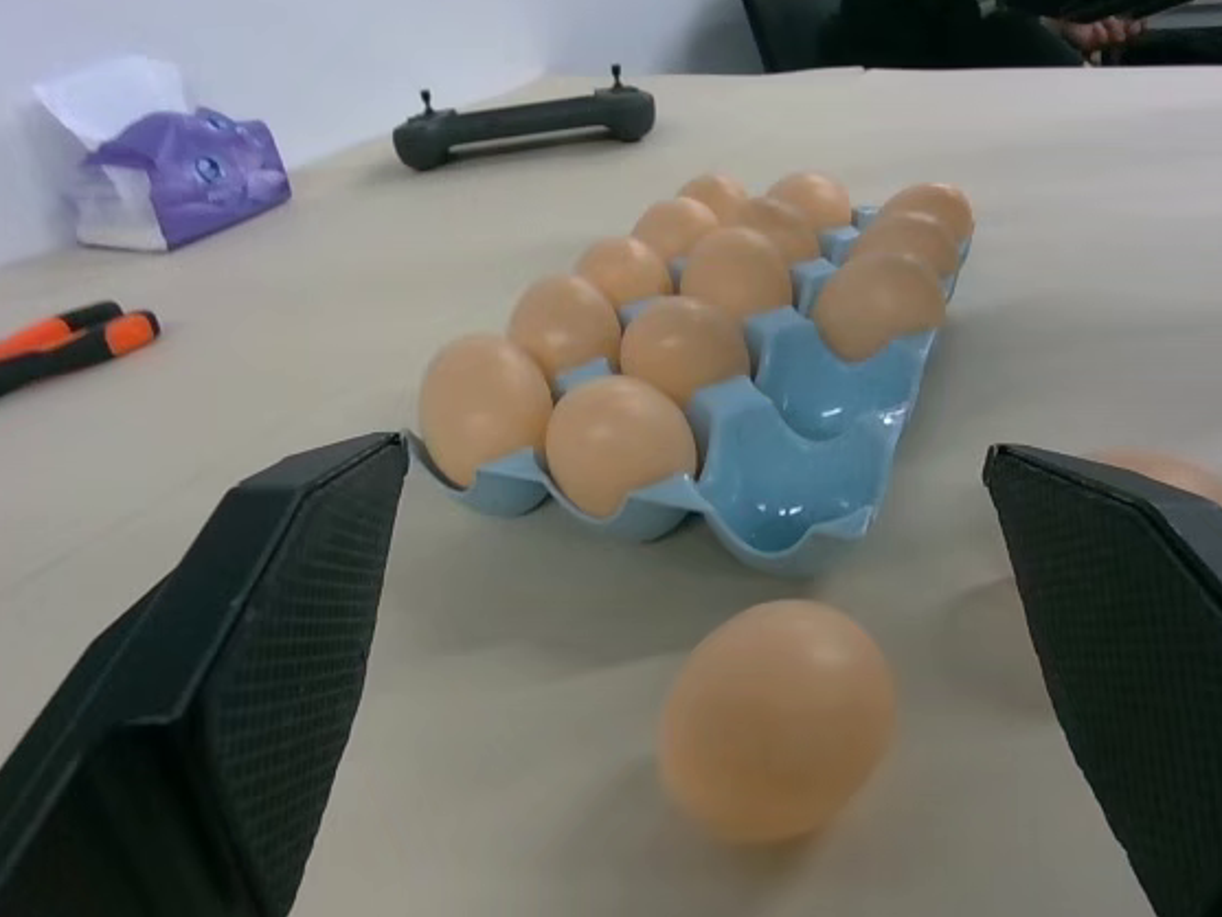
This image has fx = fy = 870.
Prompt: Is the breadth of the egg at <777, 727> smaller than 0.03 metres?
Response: No

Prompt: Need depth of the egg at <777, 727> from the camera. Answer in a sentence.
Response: The egg at <777, 727> lies at roughly 146 millimetres from the camera.

